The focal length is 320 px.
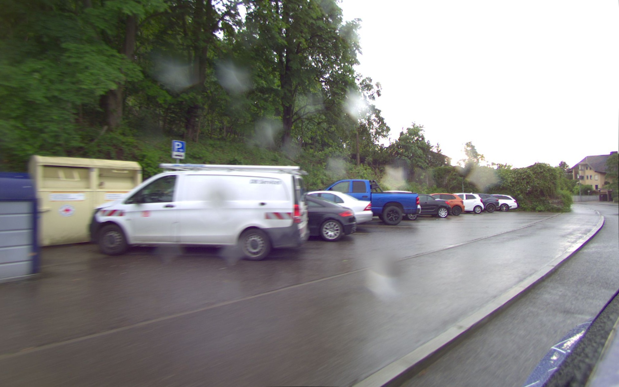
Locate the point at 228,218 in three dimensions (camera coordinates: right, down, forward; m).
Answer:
(-1.60, 0.57, 6.70)

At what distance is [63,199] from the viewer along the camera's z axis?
7.96 metres

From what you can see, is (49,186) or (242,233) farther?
(49,186)

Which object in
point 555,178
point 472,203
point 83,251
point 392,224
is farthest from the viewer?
point 555,178

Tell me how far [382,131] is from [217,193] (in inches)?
1377

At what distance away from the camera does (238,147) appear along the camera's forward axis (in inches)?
846

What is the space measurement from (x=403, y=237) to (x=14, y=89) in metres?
11.7

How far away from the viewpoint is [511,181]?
101 ft

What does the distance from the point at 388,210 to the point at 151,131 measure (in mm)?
15061

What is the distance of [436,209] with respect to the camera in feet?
61.8

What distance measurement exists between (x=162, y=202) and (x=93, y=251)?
7.56 feet

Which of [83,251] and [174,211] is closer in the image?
[174,211]

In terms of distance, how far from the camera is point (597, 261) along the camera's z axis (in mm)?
7160

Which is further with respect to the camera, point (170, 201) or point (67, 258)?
point (67, 258)

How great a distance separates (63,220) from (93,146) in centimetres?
509

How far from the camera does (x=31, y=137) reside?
904 cm

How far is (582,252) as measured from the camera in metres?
8.30

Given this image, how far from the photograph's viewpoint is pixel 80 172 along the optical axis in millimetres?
8432

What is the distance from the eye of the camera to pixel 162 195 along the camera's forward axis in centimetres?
716

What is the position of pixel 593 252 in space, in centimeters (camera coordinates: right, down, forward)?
(746, 156, 829)

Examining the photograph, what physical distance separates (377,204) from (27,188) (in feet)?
38.2

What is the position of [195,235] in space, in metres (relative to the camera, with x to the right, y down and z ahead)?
(-2.34, 0.94, 6.81)

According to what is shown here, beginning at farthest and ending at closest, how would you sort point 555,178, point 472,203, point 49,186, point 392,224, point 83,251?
1. point 555,178
2. point 472,203
3. point 392,224
4. point 49,186
5. point 83,251
